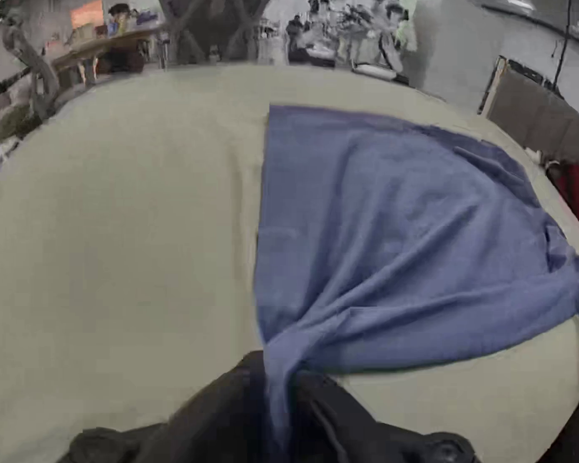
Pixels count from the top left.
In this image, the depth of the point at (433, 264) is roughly seven inches.
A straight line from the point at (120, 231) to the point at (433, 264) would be eleven inches long.
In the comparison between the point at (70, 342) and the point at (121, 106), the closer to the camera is the point at (70, 342).
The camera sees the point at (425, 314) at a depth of six inches.
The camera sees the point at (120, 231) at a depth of seven inches.
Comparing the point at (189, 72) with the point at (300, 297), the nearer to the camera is the point at (300, 297).
